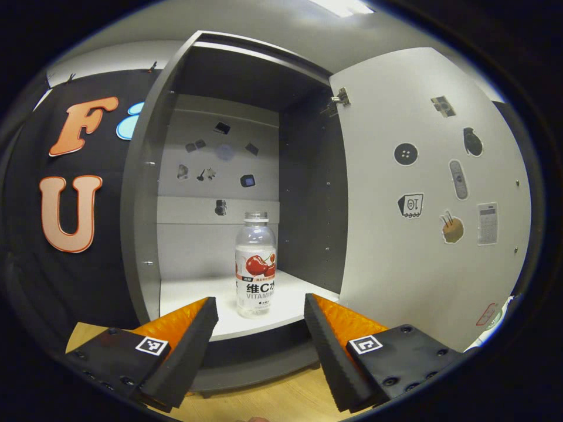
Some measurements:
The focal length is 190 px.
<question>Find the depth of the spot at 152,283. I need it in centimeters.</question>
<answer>22.8 cm.</answer>
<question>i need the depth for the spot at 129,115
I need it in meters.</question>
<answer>0.449 m.</answer>
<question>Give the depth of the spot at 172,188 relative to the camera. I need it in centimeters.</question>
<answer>42.4 cm.</answer>
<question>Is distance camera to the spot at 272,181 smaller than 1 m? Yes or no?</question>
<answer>Yes.</answer>
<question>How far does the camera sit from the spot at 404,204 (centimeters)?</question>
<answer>25.5 cm.</answer>
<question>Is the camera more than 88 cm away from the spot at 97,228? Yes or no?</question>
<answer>No.</answer>
